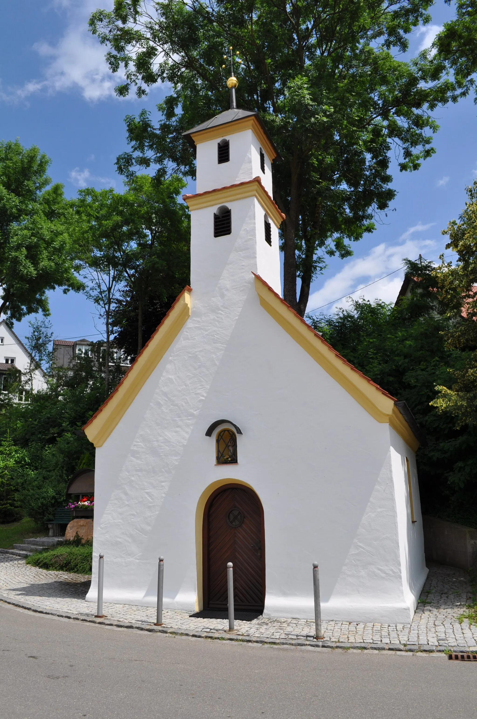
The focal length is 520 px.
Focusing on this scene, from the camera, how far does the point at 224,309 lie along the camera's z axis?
1075cm

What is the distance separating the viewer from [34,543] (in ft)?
57.8

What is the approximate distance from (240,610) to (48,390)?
24.7 meters

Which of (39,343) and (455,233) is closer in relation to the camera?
(455,233)

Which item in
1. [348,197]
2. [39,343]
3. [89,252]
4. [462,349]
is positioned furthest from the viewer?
[39,343]

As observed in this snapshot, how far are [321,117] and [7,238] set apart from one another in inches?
653

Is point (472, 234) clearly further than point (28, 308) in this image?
No

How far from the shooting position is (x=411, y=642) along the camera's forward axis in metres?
7.02

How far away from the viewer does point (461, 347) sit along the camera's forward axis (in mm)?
13422

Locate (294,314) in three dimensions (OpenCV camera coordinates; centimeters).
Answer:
(105, -85, 986)

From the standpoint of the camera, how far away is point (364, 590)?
27.6 ft

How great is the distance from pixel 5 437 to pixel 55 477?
7346 millimetres

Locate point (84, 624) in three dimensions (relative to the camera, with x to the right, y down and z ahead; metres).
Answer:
(-2.54, 4.38, 8.65)

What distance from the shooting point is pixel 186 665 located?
6.17 m

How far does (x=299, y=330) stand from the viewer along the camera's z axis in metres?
9.73

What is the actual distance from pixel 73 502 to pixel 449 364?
12.7 meters

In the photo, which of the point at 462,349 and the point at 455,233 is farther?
the point at 462,349

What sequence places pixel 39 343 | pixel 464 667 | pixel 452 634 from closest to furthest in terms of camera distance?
pixel 464 667 → pixel 452 634 → pixel 39 343

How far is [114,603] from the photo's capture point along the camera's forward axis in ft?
33.4

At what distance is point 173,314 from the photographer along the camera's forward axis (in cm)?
1100

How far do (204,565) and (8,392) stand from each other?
2787 centimetres

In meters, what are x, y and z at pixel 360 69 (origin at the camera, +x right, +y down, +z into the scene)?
(4.33, -10.27, 18.59)

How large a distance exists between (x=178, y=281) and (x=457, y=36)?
1430 cm
